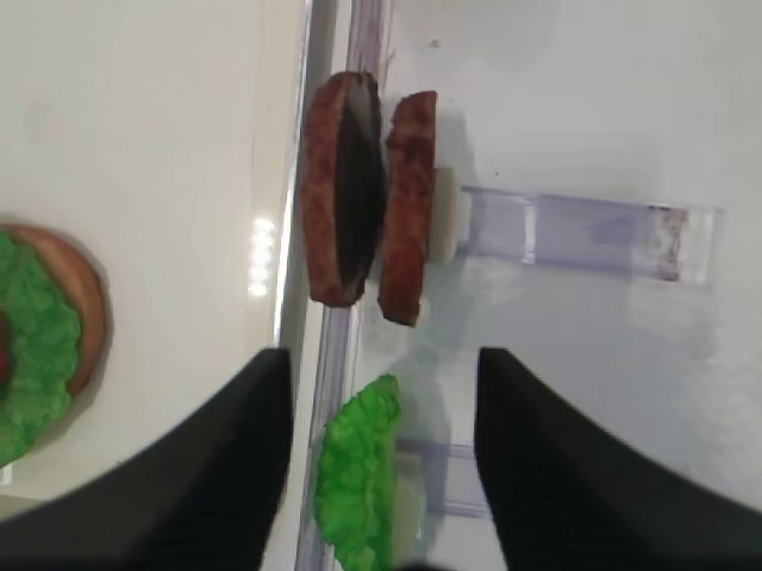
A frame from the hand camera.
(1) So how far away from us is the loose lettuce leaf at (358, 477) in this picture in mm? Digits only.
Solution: 278
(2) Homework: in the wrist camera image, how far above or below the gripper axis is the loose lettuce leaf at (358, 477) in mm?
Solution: down by 128
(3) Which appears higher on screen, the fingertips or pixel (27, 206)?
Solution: pixel (27, 206)
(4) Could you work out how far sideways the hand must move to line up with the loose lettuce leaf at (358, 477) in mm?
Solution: left by 11
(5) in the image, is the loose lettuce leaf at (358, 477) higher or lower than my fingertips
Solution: lower
